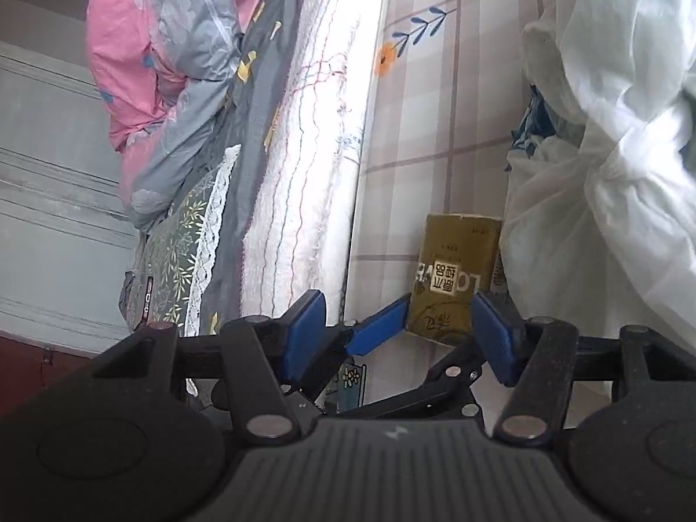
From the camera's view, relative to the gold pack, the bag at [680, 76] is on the right.
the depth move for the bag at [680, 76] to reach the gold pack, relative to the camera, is farther
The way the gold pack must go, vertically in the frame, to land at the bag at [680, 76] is up.
